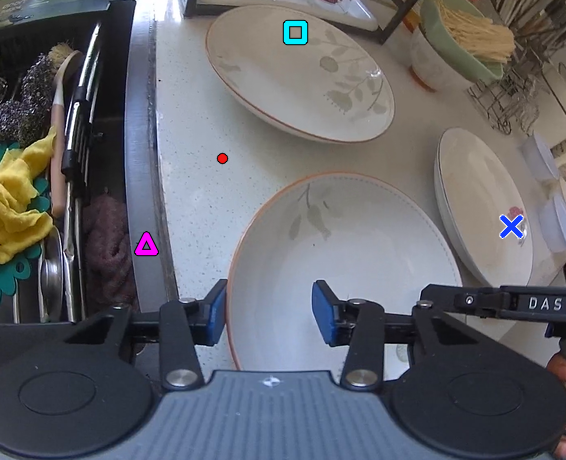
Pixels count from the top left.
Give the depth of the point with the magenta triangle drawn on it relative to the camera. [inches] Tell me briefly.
Around 6.9in.
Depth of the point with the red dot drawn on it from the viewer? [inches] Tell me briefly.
Somewhere near 8.4in.
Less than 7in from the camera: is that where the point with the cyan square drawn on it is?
Nope.
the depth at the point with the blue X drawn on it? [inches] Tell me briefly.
The depth is 12.6in.
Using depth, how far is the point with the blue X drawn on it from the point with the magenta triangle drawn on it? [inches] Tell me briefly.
Best guess: 16.2in.
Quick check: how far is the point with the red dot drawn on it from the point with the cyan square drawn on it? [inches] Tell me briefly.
approx 7.1in
